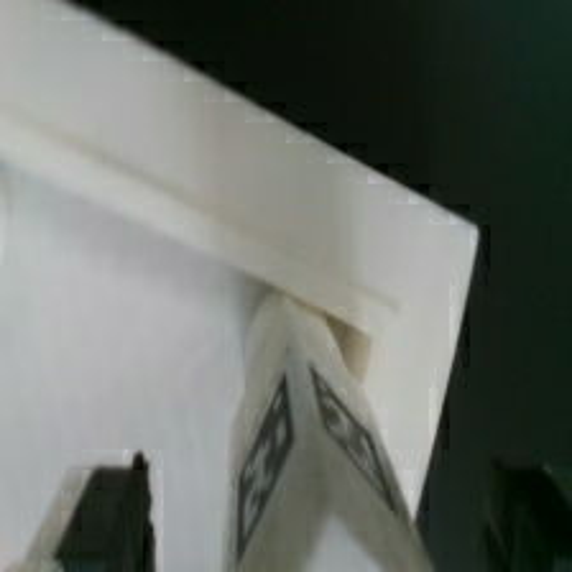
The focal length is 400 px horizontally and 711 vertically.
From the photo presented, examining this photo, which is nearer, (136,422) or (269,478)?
(269,478)

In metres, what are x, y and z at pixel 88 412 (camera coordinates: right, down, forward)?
(-0.073, 0.027, 0.147)

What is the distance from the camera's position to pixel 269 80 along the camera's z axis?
0.140 m

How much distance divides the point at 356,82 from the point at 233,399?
8.0 cm

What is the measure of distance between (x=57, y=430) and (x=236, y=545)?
95mm

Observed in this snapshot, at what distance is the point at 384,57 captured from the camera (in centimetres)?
14.4

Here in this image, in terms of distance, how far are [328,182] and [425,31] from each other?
5.5 centimetres

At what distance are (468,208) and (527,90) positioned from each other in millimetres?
32

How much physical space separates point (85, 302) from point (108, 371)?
16 millimetres

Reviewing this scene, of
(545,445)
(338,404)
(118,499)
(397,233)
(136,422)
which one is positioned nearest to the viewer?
(118,499)

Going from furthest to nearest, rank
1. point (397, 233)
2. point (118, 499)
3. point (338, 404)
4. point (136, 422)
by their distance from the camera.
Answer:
point (136, 422), point (397, 233), point (338, 404), point (118, 499)

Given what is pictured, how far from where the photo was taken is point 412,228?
0.410ft

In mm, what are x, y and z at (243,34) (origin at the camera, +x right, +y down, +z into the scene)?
(-16, -47, 137)

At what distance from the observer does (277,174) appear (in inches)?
4.66

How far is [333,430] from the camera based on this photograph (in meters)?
0.085

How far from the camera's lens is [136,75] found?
110 mm

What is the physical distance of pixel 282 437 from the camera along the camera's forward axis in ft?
0.273

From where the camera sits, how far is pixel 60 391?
0.475ft

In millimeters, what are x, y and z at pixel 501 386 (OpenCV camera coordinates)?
(87, 24, 166)

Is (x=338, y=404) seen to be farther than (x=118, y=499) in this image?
Yes

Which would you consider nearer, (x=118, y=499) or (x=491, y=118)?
(x=118, y=499)

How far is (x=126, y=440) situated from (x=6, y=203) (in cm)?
6.0

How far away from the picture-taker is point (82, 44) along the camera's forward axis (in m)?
0.108
